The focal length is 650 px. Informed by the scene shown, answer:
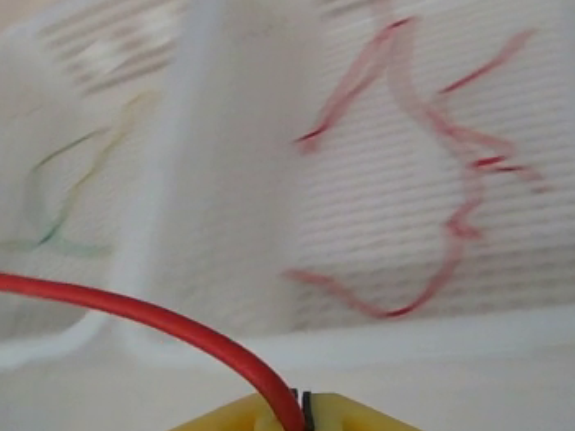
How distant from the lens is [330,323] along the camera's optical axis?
38.0cm

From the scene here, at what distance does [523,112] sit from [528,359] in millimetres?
153

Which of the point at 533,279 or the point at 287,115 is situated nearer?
the point at 533,279

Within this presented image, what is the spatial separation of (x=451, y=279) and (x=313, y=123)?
171 mm

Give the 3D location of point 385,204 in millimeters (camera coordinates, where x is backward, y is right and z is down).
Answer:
(-404, 62, -7)

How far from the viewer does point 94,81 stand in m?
0.63

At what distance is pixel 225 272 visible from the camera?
0.38 m

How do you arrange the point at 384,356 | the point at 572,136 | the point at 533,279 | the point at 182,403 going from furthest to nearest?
1. the point at 182,403
2. the point at 572,136
3. the point at 533,279
4. the point at 384,356

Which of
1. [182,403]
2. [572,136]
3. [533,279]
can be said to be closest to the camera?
[533,279]

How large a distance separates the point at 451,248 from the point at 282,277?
108 mm

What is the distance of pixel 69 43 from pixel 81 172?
12.4 cm

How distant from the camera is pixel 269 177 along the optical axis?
43.6cm

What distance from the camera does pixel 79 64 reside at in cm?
61.7

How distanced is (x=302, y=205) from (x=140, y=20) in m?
0.25

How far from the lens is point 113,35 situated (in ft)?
1.91

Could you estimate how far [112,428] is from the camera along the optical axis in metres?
0.43

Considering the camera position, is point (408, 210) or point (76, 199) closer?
point (408, 210)

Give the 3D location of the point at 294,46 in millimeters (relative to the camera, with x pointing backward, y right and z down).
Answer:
(-501, 5, -132)

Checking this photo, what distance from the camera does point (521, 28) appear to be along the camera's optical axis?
423 millimetres

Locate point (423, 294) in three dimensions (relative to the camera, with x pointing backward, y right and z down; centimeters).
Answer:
(-35.9, 7.6, 4.4)

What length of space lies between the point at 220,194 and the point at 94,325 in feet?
0.36

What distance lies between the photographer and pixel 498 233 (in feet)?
1.17

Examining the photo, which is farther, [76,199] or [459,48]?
[76,199]
